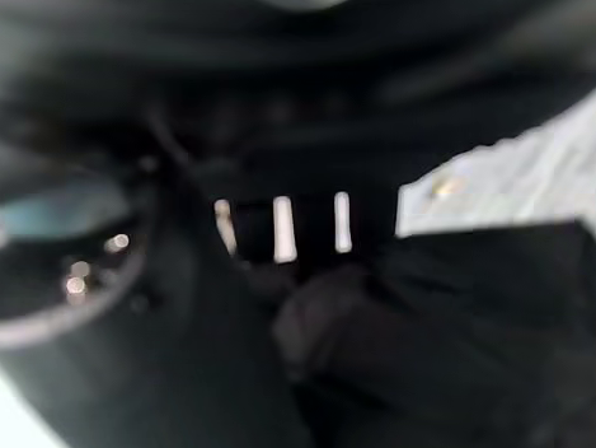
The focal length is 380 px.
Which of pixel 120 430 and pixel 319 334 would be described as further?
pixel 319 334

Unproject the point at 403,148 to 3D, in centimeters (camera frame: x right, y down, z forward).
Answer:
(2.2, -1.6, 7.8)

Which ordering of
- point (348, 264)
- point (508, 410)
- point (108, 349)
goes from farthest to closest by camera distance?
point (348, 264)
point (508, 410)
point (108, 349)

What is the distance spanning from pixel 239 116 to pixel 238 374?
0.048 metres

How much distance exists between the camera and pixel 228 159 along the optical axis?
73 millimetres

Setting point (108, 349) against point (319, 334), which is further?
point (319, 334)

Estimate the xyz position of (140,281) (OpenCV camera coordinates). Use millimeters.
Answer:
(-25, 9, 61)

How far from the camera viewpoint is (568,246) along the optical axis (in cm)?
12.5

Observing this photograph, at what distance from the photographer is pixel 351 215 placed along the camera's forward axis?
0.138m

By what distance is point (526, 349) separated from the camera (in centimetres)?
9.3

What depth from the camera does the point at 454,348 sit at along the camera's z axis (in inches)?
3.83

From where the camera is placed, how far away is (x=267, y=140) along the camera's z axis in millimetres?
70

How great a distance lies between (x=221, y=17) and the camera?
0.050 m

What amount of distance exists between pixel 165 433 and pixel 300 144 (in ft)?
0.186

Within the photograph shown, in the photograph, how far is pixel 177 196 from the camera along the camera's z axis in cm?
6.8

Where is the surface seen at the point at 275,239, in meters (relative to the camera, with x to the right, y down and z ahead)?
(-0.008, 0.006, 0.144)

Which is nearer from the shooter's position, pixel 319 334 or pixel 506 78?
pixel 506 78

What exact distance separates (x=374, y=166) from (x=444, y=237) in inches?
2.11

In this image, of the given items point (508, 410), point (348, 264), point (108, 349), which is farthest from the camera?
point (348, 264)

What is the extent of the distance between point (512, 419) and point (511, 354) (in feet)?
0.052

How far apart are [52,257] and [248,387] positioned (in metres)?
0.042

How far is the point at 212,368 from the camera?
0.070 m

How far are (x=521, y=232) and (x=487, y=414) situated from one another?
0.249 feet
